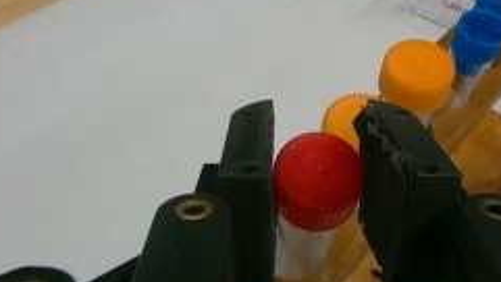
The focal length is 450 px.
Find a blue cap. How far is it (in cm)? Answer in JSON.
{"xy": [483, 30], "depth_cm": 15.0}
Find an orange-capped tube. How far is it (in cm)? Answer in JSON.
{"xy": [414, 79], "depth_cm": 12.8}
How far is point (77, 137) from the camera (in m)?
0.278
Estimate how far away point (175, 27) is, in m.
0.344
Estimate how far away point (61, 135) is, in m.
0.280
